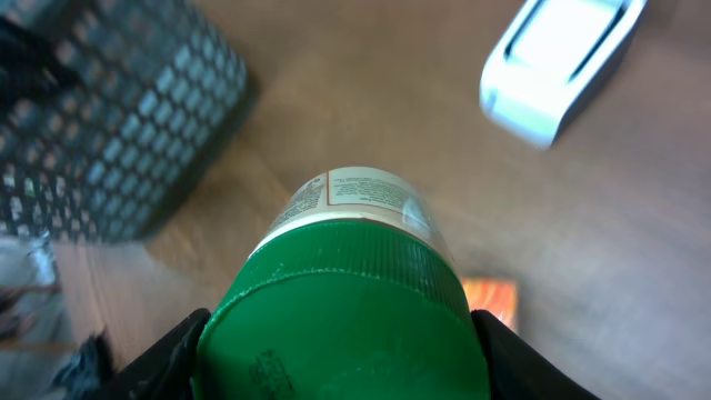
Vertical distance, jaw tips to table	28 cm
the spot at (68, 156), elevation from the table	18 cm
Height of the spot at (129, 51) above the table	20 cm
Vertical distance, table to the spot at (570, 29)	8 cm
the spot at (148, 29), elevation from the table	20 cm
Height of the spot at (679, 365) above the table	0 cm
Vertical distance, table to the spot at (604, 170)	0 cm
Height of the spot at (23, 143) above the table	22 cm
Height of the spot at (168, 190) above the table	4 cm
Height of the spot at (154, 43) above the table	18 cm
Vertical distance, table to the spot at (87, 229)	10 cm
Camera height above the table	37 cm
